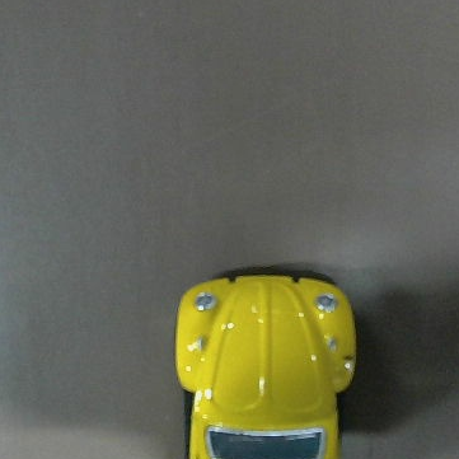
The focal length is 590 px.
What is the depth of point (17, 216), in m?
0.170
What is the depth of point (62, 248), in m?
0.172
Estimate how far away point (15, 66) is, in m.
0.160
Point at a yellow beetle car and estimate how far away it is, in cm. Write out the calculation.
Location: (266, 342)
Endpoints: (190, 436), (337, 436)
Size in the image = 337 - 190 = 147 px
Physical size ≈ 3.8 cm
Distance = focal length · physical size / size in the image = 590 · 3.8 / 147 = 15.3 cm
